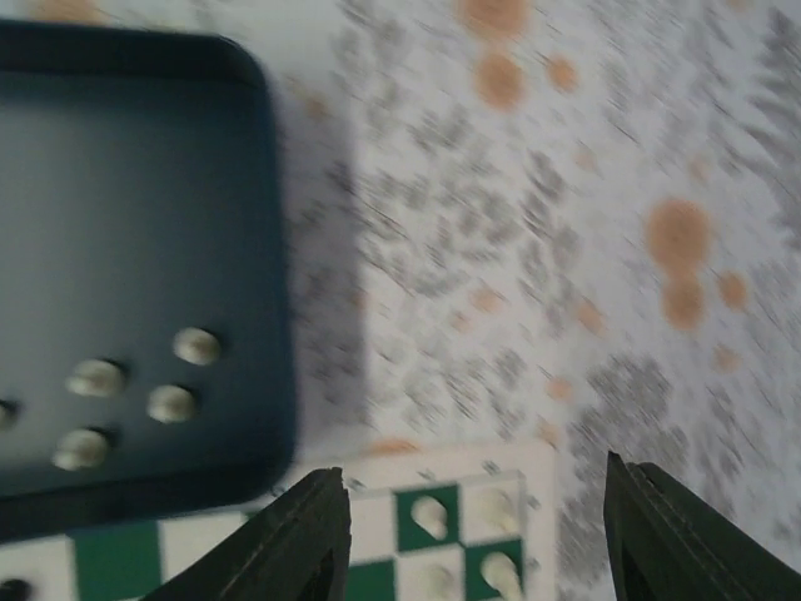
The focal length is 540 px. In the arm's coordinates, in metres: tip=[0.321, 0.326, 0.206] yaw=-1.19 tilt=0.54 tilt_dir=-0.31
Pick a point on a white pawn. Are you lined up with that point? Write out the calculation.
White pawn: pixel (83, 447)
Spot straight below the gripper: (362, 359)
Gap right in the picture ≈ -0.123 m
Gap up in the picture ≈ -0.031 m
Picture right, in the arm's axes = (cos(yaw), sin(yaw)) = (cos(-1.19), sin(-1.19)) = (0.372, -0.928)
Picture up, in the arm's axes = (-sin(yaw), cos(yaw)) = (0.928, 0.372)
Move = gap right * picture right + gap up * picture up = -0.123 * (0.372, -0.928) + (-0.031) * (0.928, 0.372) = (-0.075, 0.103) m
New position = tip + move = (0.321, 0.326) + (-0.075, 0.103) = (0.246, 0.429) m
Length of the move = sqrt((-0.075)^2 + 0.103^2) = 0.127 m
Lined up (within 0.02 m)? 0.127 >= 0.02, so no
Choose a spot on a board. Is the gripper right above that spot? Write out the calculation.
Board: pixel (105, 564)
Spot straight below the gripper: (362, 359)
Gap right in the picture ≈ -0.120 m
Gap up in the picture ≈ -0.090 m
Picture right, in the arm's axes = (cos(yaw), sin(yaw)) = (cos(-1.19), sin(-1.19)) = (0.372, -0.928)
Picture up, in the arm's axes = (-sin(yaw), cos(yaw)) = (0.928, 0.372)
Move = gap right * picture right + gap up * picture up = -0.120 * (0.372, -0.928) + (-0.090) * (0.928, 0.372) = (-0.128, 0.078) m
New position = tip + move = (0.321, 0.326) + (-0.128, 0.078) = (0.193, 0.404) m
Length of the move = sqrt((-0.128)^2 + 0.078^2) = 0.150 m
Lined up (within 0.02 m)? 0.150 >= 0.02, so no
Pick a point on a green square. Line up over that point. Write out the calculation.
Green square: pixel (414, 539)
Spot straight below the gripper: (362, 359)
Gap right in the picture ≈ 0.025 m
Gap up in the picture ≈ -0.099 m
Picture right, in the arm's axes = (cos(yaw), sin(yaw)) = (cos(-1.19), sin(-1.19)) = (0.372, -0.928)
Picture up, in the arm's axes = (-sin(yaw), cos(yaw)) = (0.928, 0.372)
Move = gap right * picture right + gap up * picture up = 0.025 * (0.372, -0.928) + (-0.099) * (0.928, 0.372) = (-0.083, -0.060) m
New position = tip + move = (0.321, 0.326) + (-0.083, -0.060) = (0.238, 0.266) m
Length of the move = sqrt((-0.083)^2 + (-0.060)^2) = 0.102 m
Already lined up (within 0.02 m)? 0.102 >= 0.02, so no
